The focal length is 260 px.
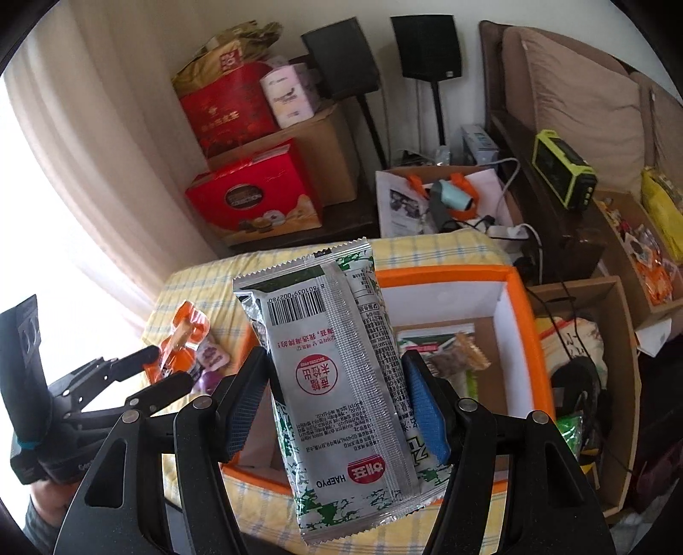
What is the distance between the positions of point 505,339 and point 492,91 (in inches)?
34.95

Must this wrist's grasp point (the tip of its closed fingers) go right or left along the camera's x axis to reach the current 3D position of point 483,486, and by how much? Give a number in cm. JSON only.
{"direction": "right", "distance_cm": 3.4}

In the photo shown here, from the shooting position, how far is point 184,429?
58 millimetres

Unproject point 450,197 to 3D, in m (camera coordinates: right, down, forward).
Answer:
(0.282, -0.209, 0.571)

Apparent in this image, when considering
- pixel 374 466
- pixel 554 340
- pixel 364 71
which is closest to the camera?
pixel 374 466

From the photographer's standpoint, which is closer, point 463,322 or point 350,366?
point 350,366

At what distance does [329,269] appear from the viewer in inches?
4.74

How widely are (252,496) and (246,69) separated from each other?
31.01 inches

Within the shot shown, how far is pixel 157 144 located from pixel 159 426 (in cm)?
68.2

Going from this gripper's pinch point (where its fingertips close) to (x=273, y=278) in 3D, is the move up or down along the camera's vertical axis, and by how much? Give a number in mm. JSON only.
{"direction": "up", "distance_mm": 39}

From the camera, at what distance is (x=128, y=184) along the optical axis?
1.277ft

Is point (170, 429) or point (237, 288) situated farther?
point (237, 288)

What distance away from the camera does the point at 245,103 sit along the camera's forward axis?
510 millimetres

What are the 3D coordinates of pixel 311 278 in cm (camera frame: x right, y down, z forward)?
(-1.1, -0.2, 11.8)

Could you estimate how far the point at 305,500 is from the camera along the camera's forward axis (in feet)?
0.253

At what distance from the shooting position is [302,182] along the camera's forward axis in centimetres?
58.7

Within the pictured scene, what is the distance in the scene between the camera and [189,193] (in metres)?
0.607

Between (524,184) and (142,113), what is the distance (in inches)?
36.11

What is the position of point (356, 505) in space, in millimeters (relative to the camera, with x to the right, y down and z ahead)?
(8, 87, 76)

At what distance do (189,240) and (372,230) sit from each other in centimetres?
46.9

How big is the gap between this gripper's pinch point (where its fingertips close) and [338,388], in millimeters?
33

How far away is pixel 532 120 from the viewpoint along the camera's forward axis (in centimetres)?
48.8

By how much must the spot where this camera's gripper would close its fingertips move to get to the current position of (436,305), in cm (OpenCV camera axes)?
(9.8, -1.5, 11.4)

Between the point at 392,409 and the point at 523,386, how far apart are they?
0.146 m

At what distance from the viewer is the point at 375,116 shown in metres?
0.774

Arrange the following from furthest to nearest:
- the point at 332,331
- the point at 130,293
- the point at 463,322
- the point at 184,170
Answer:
the point at 184,170, the point at 130,293, the point at 463,322, the point at 332,331
